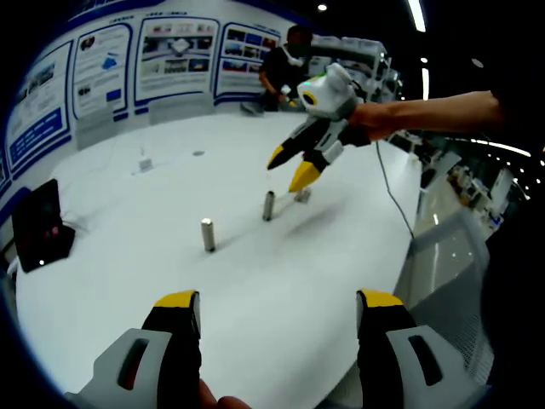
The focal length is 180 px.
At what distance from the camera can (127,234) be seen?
9.22 inches

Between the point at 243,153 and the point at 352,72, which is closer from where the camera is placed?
the point at 243,153

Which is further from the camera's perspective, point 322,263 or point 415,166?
point 415,166

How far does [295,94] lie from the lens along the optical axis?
1.352 meters

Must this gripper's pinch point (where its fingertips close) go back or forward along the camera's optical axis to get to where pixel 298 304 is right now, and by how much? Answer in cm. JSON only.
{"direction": "forward", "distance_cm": 9.4}

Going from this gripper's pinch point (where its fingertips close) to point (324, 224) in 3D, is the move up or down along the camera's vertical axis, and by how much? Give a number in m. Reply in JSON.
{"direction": "up", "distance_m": 0.028}

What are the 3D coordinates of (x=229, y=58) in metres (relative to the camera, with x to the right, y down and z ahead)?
(-0.579, -1.896, 1.637)

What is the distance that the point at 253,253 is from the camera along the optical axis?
10.37 inches

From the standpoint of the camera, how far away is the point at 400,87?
226.4cm

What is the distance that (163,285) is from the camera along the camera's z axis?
0.192 meters

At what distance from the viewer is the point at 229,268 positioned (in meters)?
0.236

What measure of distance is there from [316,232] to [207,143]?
1.600 ft

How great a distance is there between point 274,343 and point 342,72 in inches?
13.77

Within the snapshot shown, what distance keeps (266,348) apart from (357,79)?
2.751m

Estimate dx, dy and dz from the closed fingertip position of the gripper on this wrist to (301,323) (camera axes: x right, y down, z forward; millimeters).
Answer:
(29, 82, 73)

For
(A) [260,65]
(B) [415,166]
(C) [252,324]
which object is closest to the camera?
(C) [252,324]

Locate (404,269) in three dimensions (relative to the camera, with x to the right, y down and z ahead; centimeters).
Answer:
(29.5, 13.9, 31.8)

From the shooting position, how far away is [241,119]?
941 mm

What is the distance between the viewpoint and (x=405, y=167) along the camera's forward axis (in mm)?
837

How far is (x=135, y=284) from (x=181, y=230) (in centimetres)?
12.1

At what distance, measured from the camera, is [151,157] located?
45.4 centimetres

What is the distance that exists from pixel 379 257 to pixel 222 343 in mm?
292

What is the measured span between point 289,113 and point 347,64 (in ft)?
9.364

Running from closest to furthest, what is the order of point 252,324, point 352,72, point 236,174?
point 252,324
point 236,174
point 352,72

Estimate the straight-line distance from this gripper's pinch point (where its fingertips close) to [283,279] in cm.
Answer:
12.8

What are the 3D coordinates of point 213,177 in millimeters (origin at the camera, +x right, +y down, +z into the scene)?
(-147, -74, 408)
